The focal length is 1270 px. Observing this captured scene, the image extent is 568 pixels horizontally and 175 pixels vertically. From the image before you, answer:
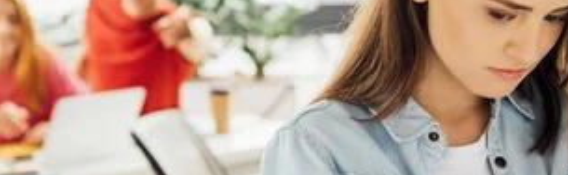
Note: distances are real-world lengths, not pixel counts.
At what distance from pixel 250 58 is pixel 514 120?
3.55 m

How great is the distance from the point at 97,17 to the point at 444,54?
2.46m

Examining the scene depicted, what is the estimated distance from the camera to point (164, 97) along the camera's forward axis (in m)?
3.61

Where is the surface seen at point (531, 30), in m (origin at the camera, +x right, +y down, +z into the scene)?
(0.23, -0.05, 1.17)

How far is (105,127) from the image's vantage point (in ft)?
10.1

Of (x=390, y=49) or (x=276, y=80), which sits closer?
(x=390, y=49)

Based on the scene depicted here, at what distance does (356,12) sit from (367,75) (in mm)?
84

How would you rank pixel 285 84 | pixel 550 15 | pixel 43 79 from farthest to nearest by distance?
1. pixel 285 84
2. pixel 43 79
3. pixel 550 15

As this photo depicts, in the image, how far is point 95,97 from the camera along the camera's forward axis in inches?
115

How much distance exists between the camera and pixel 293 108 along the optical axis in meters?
4.67

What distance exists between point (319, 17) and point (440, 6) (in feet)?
13.6

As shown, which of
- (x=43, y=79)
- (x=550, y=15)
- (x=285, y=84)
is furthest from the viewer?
(x=285, y=84)

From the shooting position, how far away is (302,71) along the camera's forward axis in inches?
212

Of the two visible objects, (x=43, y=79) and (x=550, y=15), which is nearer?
(x=550, y=15)

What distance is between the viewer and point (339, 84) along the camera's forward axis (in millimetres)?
1305

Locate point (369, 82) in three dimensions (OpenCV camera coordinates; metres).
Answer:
(0.09, 0.00, 1.29)

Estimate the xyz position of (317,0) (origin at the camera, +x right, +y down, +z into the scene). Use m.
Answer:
(0.14, -0.37, 5.37)

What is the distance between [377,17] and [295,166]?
0.17 metres

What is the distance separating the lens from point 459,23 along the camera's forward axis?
1.20 meters

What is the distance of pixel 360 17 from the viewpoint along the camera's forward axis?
1305 mm

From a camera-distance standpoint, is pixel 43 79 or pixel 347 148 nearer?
pixel 347 148

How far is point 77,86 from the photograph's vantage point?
11.7ft

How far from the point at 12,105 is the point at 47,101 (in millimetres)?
307
